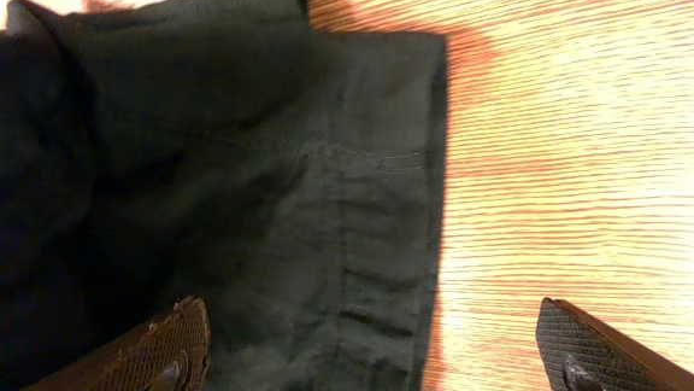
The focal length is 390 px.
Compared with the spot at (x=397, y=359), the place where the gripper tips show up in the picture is higher.
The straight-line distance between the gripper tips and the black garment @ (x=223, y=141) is 0.156 meters.
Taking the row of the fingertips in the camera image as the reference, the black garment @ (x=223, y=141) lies above it.
